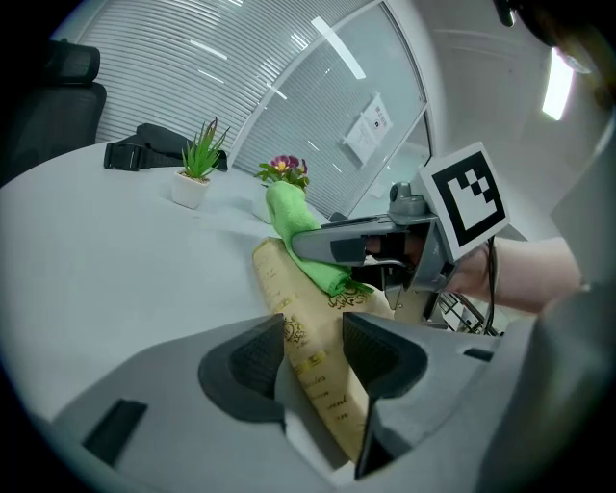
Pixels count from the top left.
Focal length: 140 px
Of the two, the cloth @ (287, 208) and the spot at (321, 348), which is closest to the camera?
The spot at (321, 348).

Of the two, the spot at (388, 136) and the spot at (404, 265), which is closest to the camera?
The spot at (404, 265).

Of the two, the spot at (287, 223) and the spot at (433, 245), which is closest to the camera?
The spot at (433, 245).

Of the two, the spot at (267, 280) and the spot at (192, 322), which is closest to the camera?
The spot at (192, 322).

Can you measure the cloth @ (287, 208) to the spot at (404, 265)?
Approx. 0.123m.

Please give distance of the spot at (287, 223) from the spot at (192, 322).
Approx. 0.121m.

